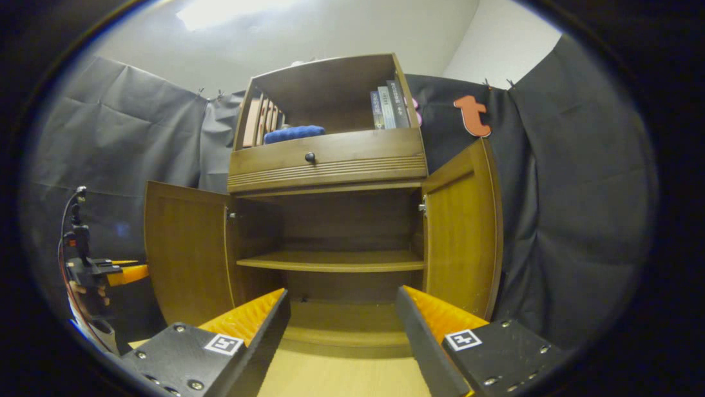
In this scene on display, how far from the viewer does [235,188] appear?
1.701ft

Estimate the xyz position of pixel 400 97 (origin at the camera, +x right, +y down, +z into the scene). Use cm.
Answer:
(16.8, -39.1, 61.8)

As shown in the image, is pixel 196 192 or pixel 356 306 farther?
pixel 356 306

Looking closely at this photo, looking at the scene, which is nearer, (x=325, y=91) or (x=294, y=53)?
(x=325, y=91)

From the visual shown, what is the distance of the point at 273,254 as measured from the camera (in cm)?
67.2

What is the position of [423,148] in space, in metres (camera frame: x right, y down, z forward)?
(0.180, -0.144, 0.492)

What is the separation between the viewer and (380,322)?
624mm

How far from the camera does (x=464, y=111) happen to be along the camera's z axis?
0.91 meters

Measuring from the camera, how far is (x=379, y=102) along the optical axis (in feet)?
2.17

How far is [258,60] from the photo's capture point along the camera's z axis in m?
1.51

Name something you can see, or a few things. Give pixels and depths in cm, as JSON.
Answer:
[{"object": "shoe cabinet", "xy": [330, 161], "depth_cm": 50.5}]

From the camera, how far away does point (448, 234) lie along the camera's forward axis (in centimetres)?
32.6

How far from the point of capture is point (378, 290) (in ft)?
2.68

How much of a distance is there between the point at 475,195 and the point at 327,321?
722 millimetres

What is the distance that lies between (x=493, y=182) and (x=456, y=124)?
913 millimetres

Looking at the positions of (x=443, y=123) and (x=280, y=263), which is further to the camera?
(x=443, y=123)

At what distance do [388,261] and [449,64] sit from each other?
2.79 metres

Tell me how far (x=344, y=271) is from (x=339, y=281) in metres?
0.41
